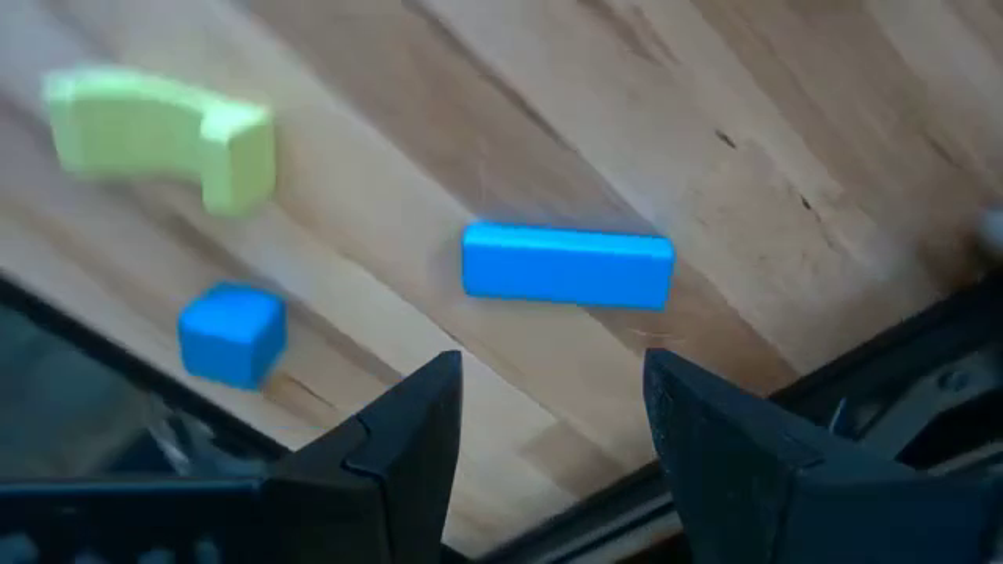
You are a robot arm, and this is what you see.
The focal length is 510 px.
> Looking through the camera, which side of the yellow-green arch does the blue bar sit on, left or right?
right
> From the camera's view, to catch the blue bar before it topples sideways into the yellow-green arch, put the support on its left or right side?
left
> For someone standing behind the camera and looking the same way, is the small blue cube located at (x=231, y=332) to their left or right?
left
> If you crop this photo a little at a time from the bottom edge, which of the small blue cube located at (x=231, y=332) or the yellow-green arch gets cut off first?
the small blue cube
